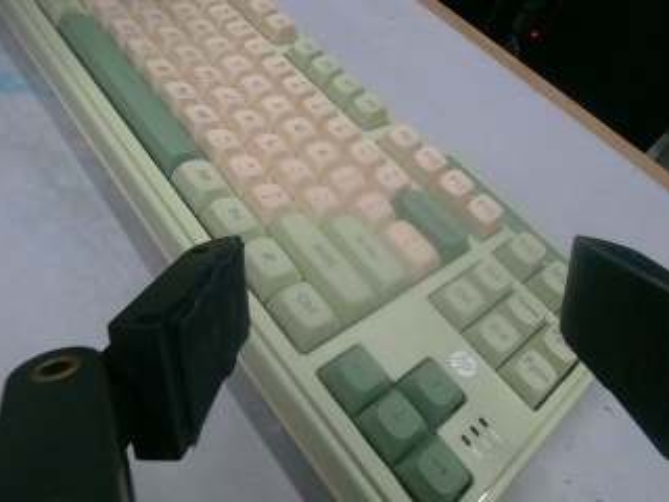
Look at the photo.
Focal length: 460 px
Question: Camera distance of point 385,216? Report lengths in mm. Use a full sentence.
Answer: By my estimate, point 385,216 is 196 mm from the camera.

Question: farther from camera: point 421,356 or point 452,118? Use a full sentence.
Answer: Comparing point 452,118 and point 421,356, the more distant object is point 452,118.

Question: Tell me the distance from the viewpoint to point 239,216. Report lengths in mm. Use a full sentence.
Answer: By my estimate, point 239,216 is 177 mm from the camera.

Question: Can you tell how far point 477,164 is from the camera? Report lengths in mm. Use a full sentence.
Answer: The scene depth at point 477,164 is 309 mm.

